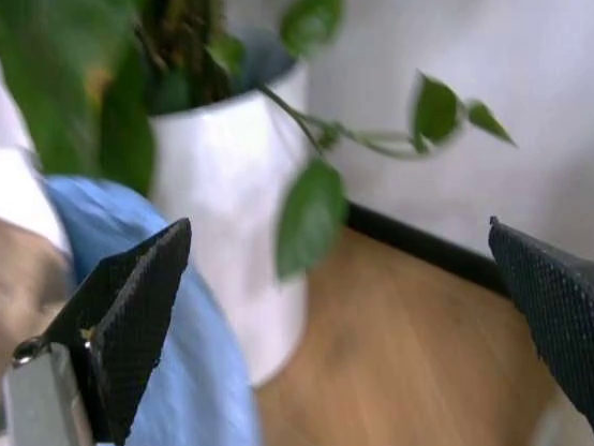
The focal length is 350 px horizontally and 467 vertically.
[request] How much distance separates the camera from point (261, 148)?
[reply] It's 462 millimetres away.
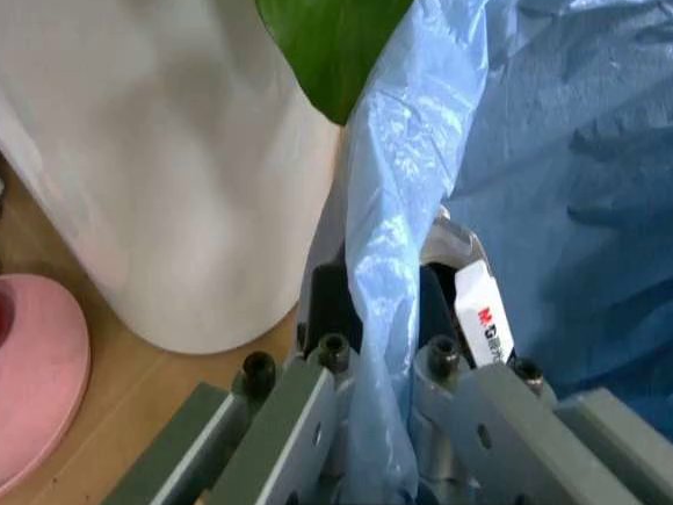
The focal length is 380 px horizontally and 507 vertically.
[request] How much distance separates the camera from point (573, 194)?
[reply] It's 199 millimetres away.
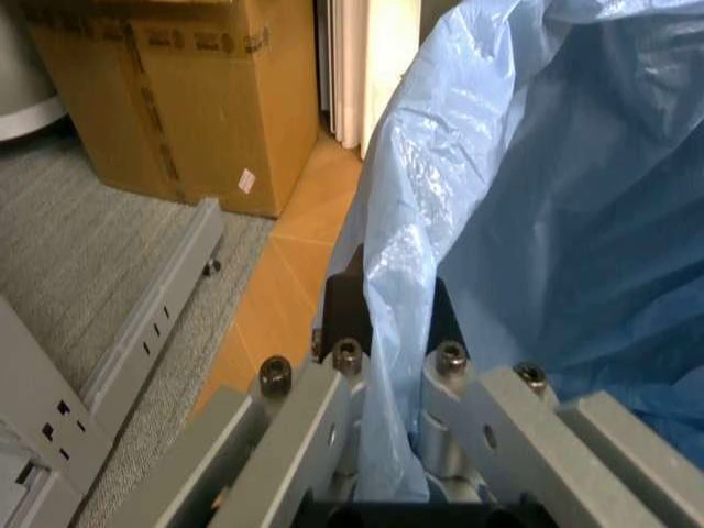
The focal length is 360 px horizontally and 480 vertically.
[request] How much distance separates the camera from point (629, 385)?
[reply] It's 217 millimetres away.
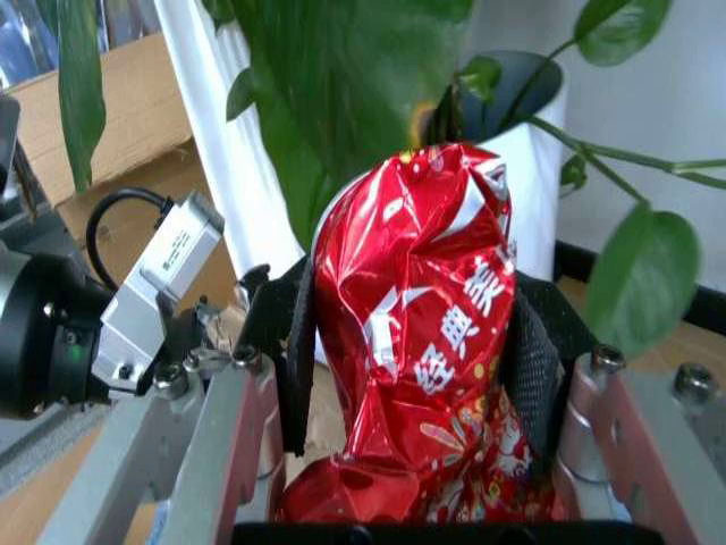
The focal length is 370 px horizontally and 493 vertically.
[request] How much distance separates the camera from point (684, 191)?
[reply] It's 593 millimetres away.
